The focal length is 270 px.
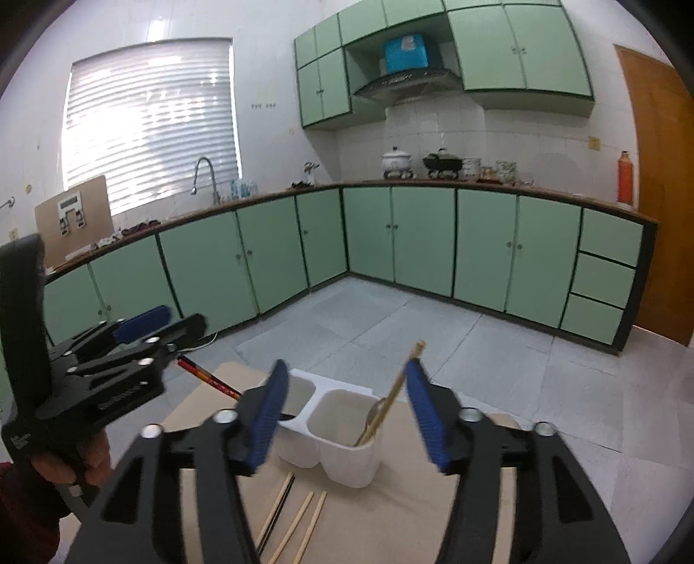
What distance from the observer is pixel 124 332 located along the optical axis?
0.155 metres

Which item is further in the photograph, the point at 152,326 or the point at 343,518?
the point at 343,518

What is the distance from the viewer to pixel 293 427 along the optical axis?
0.240 metres

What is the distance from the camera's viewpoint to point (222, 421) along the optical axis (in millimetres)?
71

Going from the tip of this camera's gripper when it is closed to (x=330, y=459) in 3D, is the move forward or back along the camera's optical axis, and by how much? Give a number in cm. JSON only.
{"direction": "forward", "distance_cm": 11.8}

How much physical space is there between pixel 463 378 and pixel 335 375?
58.5 centimetres

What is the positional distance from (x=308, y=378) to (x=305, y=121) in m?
2.484

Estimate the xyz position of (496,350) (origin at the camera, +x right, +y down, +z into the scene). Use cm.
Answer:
(77.2, 28.2, 119.8)

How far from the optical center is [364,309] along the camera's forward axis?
1737 millimetres

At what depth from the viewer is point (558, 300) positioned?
111.3cm

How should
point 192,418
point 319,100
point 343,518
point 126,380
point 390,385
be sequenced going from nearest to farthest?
1. point 126,380
2. point 343,518
3. point 192,418
4. point 390,385
5. point 319,100

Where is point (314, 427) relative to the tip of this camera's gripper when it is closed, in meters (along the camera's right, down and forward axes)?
(-0.035, 0.101, 0.124)

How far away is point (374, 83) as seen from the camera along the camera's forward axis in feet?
4.683

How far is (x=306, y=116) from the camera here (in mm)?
2030

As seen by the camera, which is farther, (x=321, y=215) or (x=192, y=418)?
(x=321, y=215)

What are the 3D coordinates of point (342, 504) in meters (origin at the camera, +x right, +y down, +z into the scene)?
(-0.005, 0.256, 0.252)

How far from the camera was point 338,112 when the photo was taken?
178.2cm

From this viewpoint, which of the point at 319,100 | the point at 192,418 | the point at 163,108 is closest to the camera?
the point at 192,418

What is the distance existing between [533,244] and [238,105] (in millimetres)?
2335

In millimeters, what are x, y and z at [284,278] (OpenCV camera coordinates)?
(-427, -119, 1795)

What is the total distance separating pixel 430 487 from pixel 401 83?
1.978 meters

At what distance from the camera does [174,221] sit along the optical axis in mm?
1175

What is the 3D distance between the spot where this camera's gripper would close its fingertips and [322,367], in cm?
117.9

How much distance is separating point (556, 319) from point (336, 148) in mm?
2501

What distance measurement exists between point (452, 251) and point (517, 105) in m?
1.138

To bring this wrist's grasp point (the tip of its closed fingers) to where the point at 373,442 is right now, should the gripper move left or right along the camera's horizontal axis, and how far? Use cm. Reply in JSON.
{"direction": "right", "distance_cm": 2.3}

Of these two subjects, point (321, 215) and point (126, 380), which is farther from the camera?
point (321, 215)
